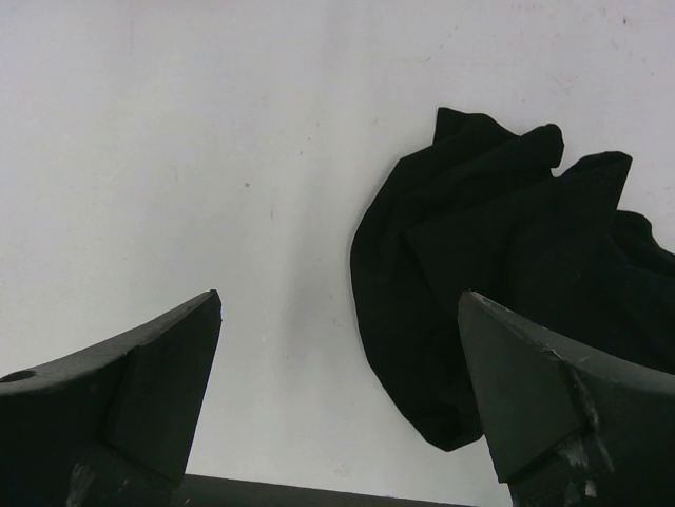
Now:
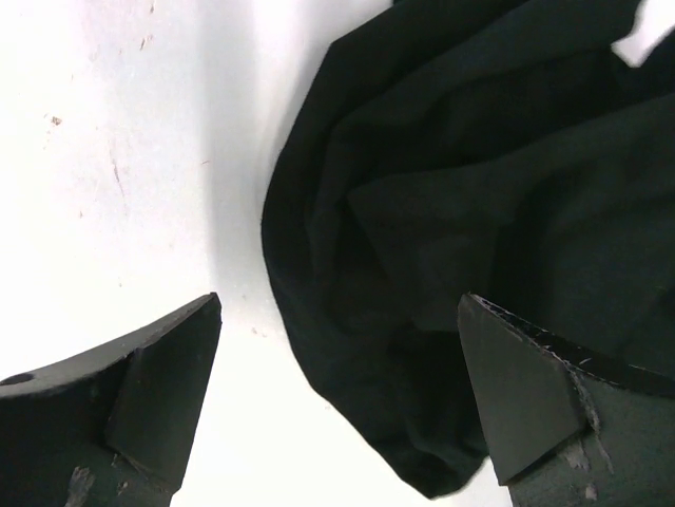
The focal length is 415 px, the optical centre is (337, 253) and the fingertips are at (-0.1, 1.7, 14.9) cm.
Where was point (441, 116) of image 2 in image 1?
[457, 193]
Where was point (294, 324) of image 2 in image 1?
[365, 315]
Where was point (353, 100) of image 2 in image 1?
[410, 186]
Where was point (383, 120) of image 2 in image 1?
[426, 194]
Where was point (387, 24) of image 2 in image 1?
[430, 151]
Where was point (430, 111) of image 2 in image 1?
[452, 190]
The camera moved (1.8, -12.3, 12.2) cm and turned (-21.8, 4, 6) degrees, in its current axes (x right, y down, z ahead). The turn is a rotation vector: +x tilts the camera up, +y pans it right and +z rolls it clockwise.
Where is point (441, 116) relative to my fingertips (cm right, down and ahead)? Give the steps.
Same point in image 1: (457, 193)
Lens distortion: small
With the camera's turn undone = (457, 193) rotated by (21.8, -4, -6) degrees = (424, 3)
Shift in y = 3 - 116 = -113 px
Pixels from centre = 3 - 253 = -250 px
Depth = (focal length * move down - pixels from centre * move ahead) / shift = (415 * (-12.3) - (-250) * 12.2) / (-113) = (-5104.5 - (-3050)) / (-113) = -2054.5 / (-113) = 18.2 cm
Right of the camera = (x - centre x) * depth / focal length = (441 - 337) * 18.2 / 415 = 4.6 cm
Down from the camera = (y - centre y) * depth / focal length = (116 - 253) * 18.2 / 415 = -6.0 cm
From the fingertips = (right, down, depth) - fingertips = (4.6, -6.0, 18.2) - (-0.1, 1.7, 14.9) = (4.7, -7.7, 3.3) cm
Between the fingers? no
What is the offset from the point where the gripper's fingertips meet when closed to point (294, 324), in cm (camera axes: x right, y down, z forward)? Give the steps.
Same point in image 1: (365, 315)
Lens distortion: small
With the camera's turn undone = (365, 315) rotated by (21.8, -4, -6) degrees = (334, 153)
Shift in y = 153 - 324 = -171 px
Pixels from centre = 153 - 253 = -100 px
Depth = (focal length * move down - pixels from centre * move ahead) / shift = (415 * (-12.3) - (-100) * 12.2) / (-171) = (-5104.5 - (-1220)) / (-171) = -3884.5 / (-171) = 22.7 cm
Right of the camera = (x - centre x) * depth / focal length = (294 - 337) * 22.7 / 415 = -2.4 cm
Down from the camera = (y - centre y) * depth / focal length = (324 - 253) * 22.7 / 415 = 3.9 cm
From the fingertips = (right, down, depth) - fingertips = (-2.4, 3.9, 22.7) - (-0.1, 1.7, 14.9) = (-2.3, 2.2, 7.8) cm
Between the fingers? no
